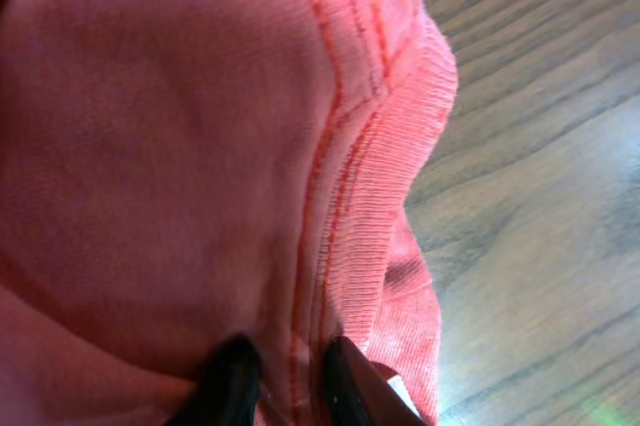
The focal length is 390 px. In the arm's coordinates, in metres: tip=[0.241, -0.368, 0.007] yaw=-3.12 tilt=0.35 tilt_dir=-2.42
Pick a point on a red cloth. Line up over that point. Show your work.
Red cloth: at (166, 150)
Spot straight below the gripper: (274, 328)
Offset right in the picture ≈ -0.025 m
Offset up in the picture ≈ 0.049 m
Picture right, in the arm's axes = (cos(yaw), sin(yaw)) = (cos(-3.12), sin(-3.12)) = (-1.000, -0.022)
Picture up, in the arm's axes = (-sin(yaw), cos(yaw)) = (0.022, -1.000)
Move = offset right × picture right + offset up × picture up = -0.025 × (-1.000, -0.022) + 0.049 × (0.022, -1.000) = (0.026, -0.048) m
Target = tip + move = (0.241, -0.368) + (0.026, -0.048) = (0.267, -0.416) m
Distance to move = √(0.026² + (-0.048)²) = 0.055 m
Already lined up (within 0.02 m)? 0.055 ≥ 0.02, so no
